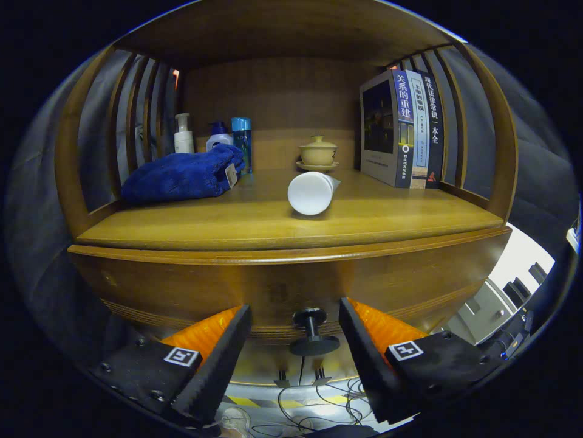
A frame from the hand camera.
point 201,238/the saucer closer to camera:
Point 201,238.
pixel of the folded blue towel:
180,177
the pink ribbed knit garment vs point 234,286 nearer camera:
No pink ribbed knit garment in view.
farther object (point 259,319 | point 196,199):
Point 196,199.
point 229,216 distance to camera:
175mm.
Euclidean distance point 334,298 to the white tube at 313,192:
97mm.
